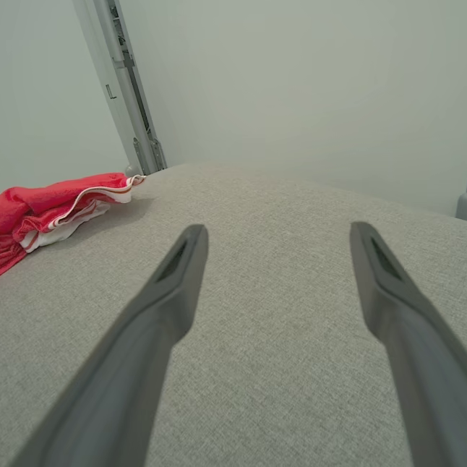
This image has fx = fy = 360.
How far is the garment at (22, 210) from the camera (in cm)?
43.3
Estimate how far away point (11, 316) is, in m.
0.33
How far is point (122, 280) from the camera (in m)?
0.35
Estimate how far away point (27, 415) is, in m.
0.24
